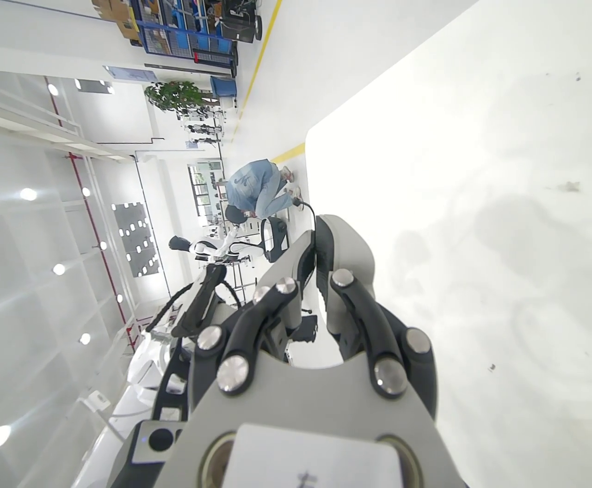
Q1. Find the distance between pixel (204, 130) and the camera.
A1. 5.48 metres

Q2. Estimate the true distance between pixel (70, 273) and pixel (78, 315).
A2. 0.92 metres

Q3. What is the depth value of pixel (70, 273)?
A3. 4.36 metres

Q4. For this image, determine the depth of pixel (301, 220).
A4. 2.53 metres

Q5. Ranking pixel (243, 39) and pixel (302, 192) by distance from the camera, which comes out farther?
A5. pixel (243, 39)

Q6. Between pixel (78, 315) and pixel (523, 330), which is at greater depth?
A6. pixel (78, 315)

